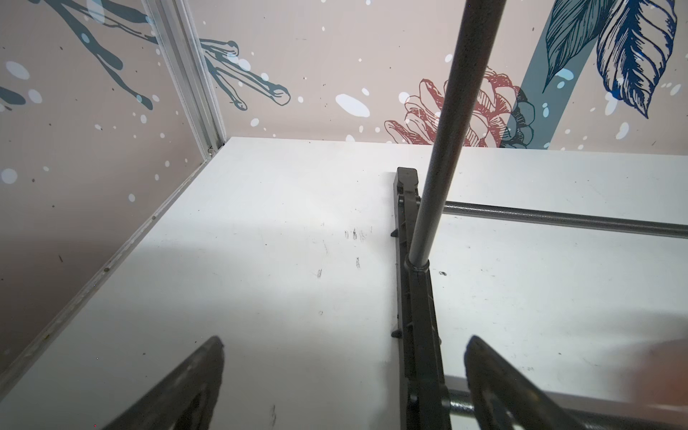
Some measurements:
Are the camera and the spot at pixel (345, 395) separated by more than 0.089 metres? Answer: yes
